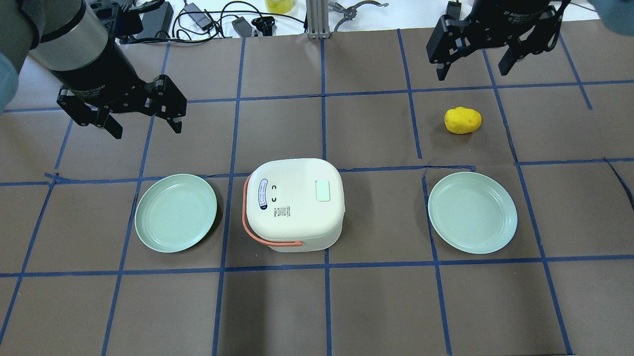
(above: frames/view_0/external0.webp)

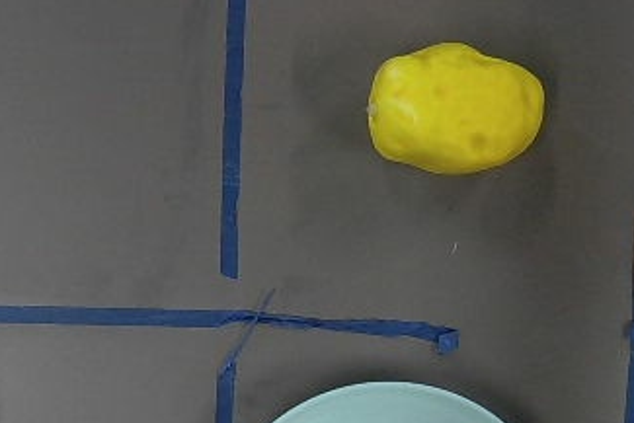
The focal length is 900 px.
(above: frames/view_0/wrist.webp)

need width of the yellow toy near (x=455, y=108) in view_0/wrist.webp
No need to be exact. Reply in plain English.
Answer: 9cm, roughly.
